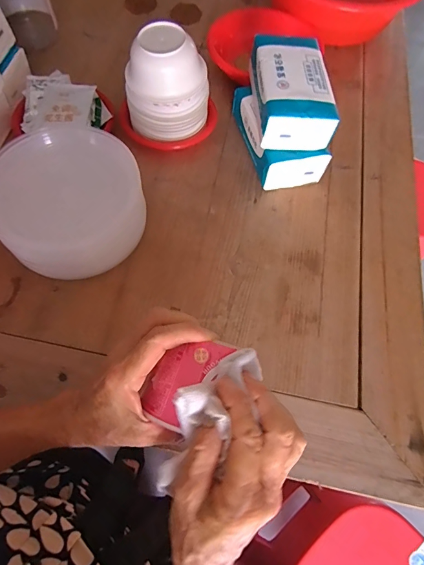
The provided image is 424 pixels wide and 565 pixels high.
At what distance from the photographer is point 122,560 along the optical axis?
1.092 ft

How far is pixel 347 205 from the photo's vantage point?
0.525 meters

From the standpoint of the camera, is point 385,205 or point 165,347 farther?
point 385,205

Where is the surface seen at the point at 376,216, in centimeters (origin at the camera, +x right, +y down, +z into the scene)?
(23.4, -9.4, 52.0)

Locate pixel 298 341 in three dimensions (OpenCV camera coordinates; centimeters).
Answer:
(10.3, 7.0, 43.5)

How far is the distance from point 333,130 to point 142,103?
0.839ft

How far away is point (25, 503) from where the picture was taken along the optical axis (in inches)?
11.53

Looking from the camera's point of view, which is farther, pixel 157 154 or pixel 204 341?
pixel 157 154

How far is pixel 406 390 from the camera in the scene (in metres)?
0.415

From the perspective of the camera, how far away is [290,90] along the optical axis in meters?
0.454

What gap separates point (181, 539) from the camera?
234 mm

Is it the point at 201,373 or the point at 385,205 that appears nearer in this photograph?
the point at 201,373

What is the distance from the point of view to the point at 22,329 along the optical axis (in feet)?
1.397

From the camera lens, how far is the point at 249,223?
505 millimetres

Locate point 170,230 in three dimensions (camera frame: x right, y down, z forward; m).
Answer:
(-0.055, -0.070, 0.489)

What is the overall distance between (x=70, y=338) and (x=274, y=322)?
0.241 m

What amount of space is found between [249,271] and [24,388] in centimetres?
29.4

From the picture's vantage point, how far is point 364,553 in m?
0.603

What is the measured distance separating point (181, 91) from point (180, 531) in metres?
0.477

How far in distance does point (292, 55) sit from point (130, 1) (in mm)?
440

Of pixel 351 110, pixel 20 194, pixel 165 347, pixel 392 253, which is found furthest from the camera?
pixel 351 110

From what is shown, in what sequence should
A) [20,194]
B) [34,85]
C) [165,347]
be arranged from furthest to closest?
1. [34,85]
2. [20,194]
3. [165,347]

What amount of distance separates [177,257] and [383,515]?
557 mm
